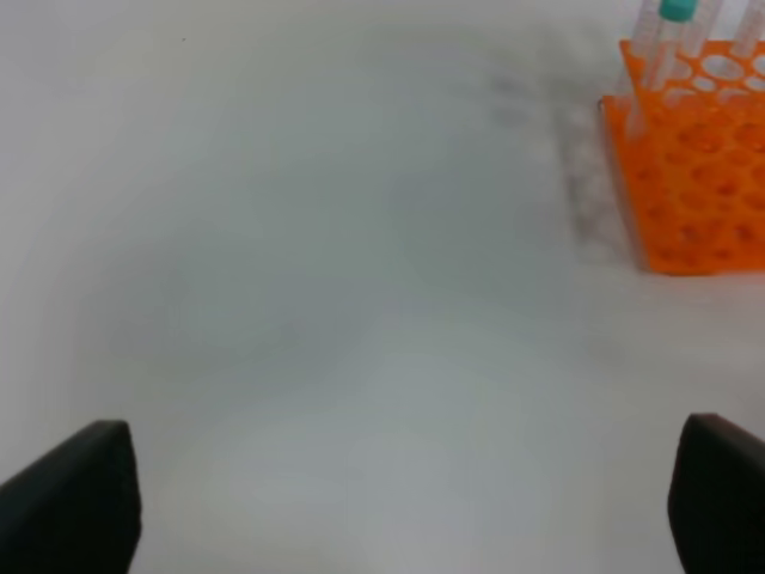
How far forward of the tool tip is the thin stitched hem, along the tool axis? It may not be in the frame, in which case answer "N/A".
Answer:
N/A
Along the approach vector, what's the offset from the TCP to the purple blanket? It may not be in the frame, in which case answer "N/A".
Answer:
N/A
